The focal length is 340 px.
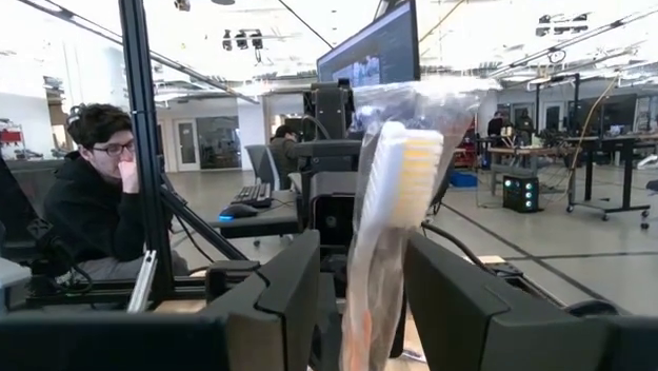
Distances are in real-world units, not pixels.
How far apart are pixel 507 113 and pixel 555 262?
3.326 meters

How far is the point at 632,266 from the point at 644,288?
0.436 meters

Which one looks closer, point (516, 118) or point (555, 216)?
point (555, 216)

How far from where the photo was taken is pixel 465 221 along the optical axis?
13.966 ft

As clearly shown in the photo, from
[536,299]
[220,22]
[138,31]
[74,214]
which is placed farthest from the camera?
[220,22]

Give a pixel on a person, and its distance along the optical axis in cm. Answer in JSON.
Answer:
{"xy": [92, 195], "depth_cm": 115.0}

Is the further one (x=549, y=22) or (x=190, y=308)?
(x=549, y=22)

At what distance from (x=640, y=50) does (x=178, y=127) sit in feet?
23.205

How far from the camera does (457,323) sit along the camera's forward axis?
0.069 m

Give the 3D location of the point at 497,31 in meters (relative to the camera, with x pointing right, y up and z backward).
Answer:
(2.524, 2.314, -5.094)

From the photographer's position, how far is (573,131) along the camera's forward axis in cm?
458.0

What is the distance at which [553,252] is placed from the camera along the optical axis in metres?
3.190

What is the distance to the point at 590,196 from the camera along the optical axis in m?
4.548

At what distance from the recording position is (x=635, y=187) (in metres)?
4.749

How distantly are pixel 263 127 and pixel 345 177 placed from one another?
5.659 meters

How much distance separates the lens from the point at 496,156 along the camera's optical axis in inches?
224.10

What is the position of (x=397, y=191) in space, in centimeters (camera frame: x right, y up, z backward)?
(1.9, -0.2, -9.7)

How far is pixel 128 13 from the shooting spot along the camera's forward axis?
24.48 inches
